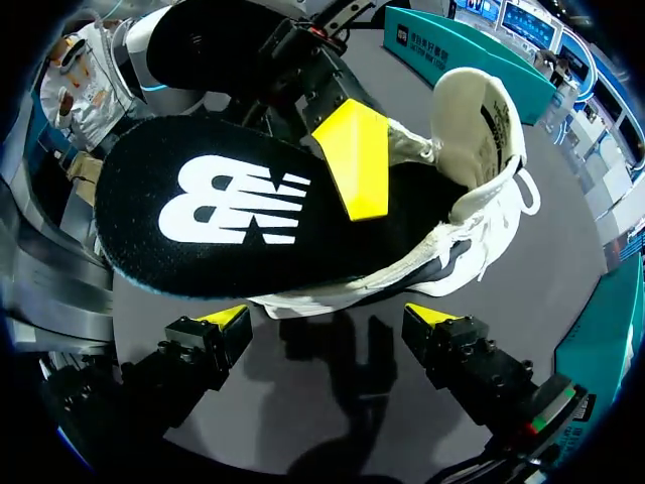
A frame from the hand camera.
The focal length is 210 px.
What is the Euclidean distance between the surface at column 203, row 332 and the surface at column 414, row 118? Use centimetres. Straight line: 35.2cm.
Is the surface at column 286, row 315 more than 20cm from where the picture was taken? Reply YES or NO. NO
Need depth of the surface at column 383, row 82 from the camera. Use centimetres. Its depth is about 32.5cm.
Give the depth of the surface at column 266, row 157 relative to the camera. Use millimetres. The camera is 66mm from the surface at column 266, row 157.
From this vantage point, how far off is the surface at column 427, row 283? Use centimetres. That's 16.3cm.
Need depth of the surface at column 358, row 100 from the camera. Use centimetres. It's roughly 6.3cm from the lens.
